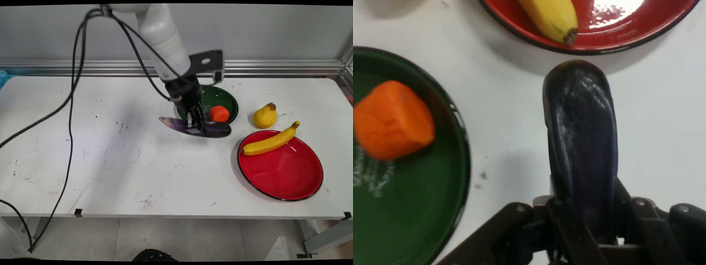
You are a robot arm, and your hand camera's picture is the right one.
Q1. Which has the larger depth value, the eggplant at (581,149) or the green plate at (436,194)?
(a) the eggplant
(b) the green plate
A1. b

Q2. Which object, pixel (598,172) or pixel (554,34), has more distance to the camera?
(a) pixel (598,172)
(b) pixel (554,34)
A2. b

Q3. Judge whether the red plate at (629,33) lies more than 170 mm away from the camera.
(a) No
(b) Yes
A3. b

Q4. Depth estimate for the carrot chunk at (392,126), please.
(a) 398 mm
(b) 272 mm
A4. b

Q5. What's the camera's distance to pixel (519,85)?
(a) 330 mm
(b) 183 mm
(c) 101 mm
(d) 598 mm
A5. a

